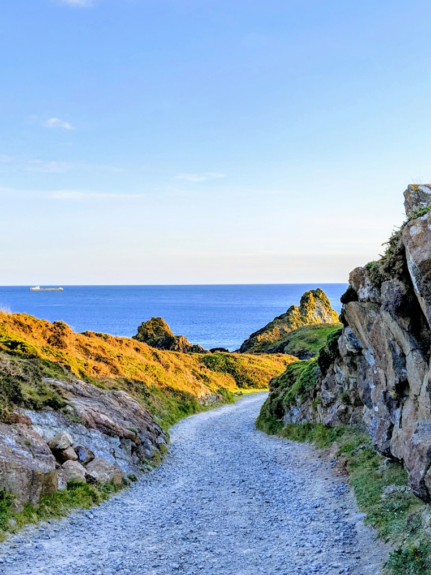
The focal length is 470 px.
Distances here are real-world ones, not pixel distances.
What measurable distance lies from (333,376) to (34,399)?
18.0m

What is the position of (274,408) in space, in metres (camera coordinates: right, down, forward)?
(4.81, 9.93, 37.85)

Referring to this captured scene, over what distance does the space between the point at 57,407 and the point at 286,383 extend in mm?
23083

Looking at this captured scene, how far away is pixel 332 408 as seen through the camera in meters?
28.5

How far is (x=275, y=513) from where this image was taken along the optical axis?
1697 cm

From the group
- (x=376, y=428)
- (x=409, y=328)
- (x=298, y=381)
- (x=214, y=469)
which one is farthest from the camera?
(x=298, y=381)

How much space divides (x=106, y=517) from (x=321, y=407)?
17464 millimetres

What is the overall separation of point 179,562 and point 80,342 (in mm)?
33349

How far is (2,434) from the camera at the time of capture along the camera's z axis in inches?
693

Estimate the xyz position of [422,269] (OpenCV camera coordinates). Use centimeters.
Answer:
(517, -43, 1187)

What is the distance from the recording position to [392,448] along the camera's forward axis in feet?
51.8

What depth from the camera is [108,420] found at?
24.3 m

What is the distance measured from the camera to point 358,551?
12773 mm

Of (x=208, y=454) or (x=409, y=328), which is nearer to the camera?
(x=409, y=328)

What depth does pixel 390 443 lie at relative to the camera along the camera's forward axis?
1660 centimetres

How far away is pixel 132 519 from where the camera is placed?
16877 millimetres

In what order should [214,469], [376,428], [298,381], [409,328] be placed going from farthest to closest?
[298,381]
[214,469]
[376,428]
[409,328]

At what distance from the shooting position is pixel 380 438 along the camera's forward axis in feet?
58.7

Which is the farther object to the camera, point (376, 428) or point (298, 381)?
point (298, 381)

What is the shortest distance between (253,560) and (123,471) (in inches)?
410

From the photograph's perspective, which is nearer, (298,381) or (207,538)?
(207,538)

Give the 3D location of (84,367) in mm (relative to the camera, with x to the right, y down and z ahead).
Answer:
(-10578, 6497, 37292)

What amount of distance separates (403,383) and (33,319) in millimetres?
34452
